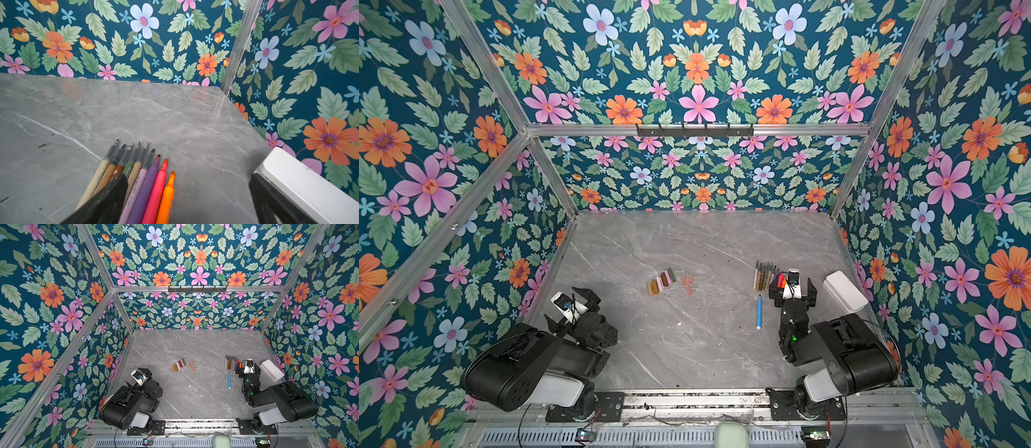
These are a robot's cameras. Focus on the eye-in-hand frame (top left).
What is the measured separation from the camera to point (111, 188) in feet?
0.249

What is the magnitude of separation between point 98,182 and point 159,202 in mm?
90

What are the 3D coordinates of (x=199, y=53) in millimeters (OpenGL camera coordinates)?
(45, 198, -490)

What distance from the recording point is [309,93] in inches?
11.28

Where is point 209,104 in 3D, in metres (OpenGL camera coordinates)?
(0.074, 0.010, -0.414)

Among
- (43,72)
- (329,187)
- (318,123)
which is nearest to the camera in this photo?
(329,187)

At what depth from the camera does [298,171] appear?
0.190 metres

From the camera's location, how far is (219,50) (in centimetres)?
50.0

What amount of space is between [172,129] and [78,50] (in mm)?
397

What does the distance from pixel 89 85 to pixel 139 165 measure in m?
0.321

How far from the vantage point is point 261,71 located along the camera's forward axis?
1.343ft

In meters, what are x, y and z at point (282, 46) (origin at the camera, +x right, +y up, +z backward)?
(0.260, 0.158, -0.346)

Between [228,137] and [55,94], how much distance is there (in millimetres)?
448

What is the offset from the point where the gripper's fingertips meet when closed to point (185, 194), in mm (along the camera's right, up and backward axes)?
(-3, -72, -96)

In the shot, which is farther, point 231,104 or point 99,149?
point 231,104

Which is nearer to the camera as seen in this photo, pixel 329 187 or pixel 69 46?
pixel 329 187

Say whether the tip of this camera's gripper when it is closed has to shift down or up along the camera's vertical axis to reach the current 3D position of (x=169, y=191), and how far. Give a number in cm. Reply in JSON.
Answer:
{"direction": "down", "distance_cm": 5.9}

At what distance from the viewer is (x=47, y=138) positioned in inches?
8.78

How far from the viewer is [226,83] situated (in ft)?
1.815

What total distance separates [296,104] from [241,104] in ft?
0.641

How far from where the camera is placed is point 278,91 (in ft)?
1.163

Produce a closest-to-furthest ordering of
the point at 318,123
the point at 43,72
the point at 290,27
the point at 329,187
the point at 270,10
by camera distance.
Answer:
the point at 329,187 → the point at 318,123 → the point at 290,27 → the point at 270,10 → the point at 43,72

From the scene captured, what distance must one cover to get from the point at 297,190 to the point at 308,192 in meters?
0.013

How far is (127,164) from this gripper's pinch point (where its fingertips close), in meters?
0.144

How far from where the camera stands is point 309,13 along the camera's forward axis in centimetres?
28.6

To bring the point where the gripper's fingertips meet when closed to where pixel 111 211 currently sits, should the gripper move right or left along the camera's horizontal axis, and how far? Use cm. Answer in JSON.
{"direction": "left", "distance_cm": 4.7}

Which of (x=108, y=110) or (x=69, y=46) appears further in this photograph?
(x=69, y=46)
